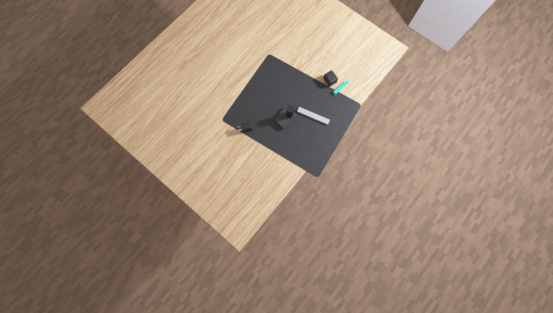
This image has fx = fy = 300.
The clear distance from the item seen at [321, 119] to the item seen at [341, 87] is 104 mm.
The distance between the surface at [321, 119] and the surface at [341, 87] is 150 mm.
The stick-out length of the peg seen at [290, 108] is 54 mm.
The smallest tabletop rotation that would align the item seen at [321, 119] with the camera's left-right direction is 25 deg.
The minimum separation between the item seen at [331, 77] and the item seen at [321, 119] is 125 mm.
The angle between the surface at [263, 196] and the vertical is 90 deg.
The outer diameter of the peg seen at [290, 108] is 25 mm.
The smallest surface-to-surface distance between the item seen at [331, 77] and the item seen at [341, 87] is 19 mm.
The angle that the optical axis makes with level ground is 75 deg.
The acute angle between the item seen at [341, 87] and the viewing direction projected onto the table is 49 deg.
